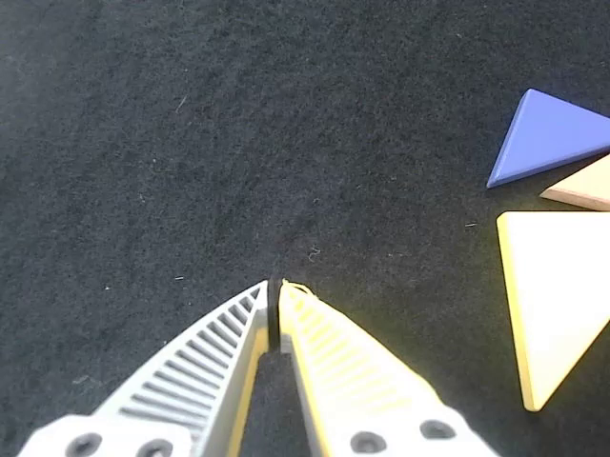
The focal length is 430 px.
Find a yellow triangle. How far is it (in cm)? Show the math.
Location: (553, 296)
Edges: (553, 212), (556, 389)
Size in the image = √((556 − 553)² + (389 − 212)²) = 177 px
True size ≈ 5.9 cm
Depth = focal length × true size ÷ size in the image = 430 × 5.9 ÷ 177 = 14.3 cm
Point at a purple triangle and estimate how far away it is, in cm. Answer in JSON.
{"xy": [553, 133], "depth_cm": 16.6}
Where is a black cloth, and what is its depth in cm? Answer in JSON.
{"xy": [192, 143], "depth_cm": 17.6}
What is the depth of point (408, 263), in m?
0.16
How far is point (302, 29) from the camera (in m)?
0.20
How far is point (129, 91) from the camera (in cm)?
18.4
